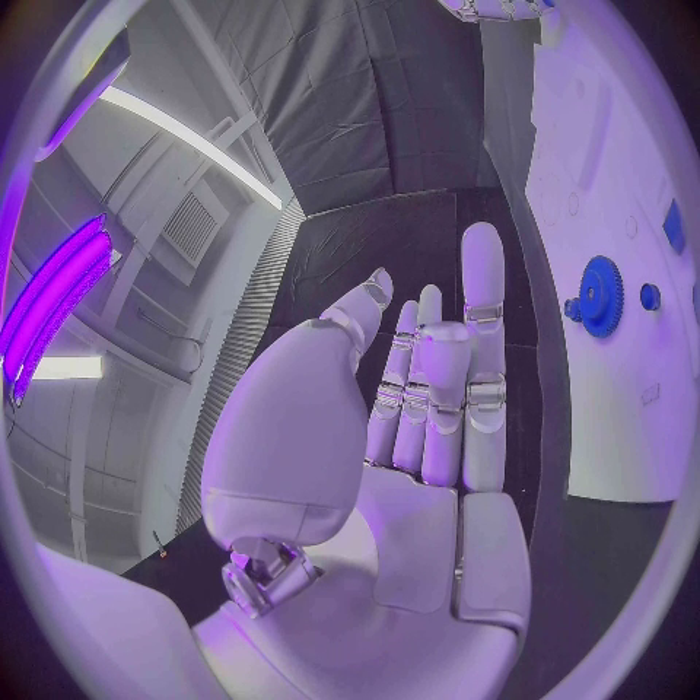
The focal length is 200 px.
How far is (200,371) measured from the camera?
127.4cm

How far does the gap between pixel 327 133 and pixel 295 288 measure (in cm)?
74.9

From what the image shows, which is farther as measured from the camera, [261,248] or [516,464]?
[261,248]

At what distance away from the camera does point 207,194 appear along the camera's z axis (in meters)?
1.316

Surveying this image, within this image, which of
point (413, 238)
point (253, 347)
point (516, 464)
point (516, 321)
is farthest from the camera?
point (253, 347)

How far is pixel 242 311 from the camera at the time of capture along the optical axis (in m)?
1.275

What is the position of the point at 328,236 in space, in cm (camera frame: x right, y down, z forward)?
(-15.7, -57.8, 116.3)

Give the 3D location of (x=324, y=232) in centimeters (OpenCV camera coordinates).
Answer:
(-19.1, -62.1, 119.6)

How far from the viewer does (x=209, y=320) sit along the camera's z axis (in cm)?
138.4

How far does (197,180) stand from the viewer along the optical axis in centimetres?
105.2

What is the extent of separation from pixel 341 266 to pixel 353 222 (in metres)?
0.291

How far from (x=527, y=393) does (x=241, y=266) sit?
2.006 m

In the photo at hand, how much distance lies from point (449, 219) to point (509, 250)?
333 millimetres

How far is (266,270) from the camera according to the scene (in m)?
1.319

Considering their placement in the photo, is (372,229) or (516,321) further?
(372,229)

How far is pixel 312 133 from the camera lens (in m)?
0.849

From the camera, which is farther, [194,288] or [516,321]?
[194,288]

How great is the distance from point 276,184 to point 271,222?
2.498 feet

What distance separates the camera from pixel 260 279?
131.4 cm

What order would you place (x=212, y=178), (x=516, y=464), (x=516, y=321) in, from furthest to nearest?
(x=212, y=178), (x=516, y=321), (x=516, y=464)

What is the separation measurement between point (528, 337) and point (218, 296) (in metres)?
2.107

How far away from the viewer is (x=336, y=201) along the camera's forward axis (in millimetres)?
1207

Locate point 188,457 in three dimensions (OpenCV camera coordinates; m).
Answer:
(-1.189, 0.609, 1.059)
